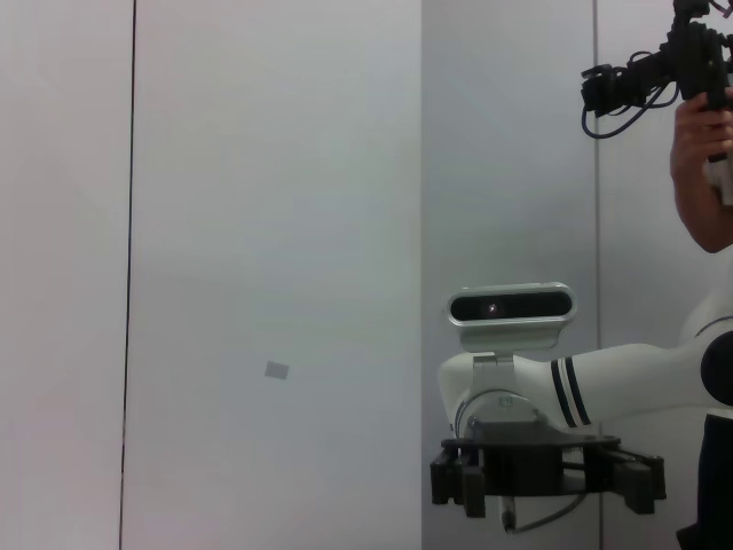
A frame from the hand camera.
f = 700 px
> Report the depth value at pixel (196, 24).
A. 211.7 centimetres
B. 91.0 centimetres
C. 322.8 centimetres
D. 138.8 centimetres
B
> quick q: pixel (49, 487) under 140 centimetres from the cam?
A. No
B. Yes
B
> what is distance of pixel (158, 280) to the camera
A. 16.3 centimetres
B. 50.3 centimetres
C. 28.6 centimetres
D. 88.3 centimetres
D
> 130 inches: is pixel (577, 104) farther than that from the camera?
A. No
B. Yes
A
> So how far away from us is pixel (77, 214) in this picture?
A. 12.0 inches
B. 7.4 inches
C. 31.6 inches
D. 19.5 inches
C
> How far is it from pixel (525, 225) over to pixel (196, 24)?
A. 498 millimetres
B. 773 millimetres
B
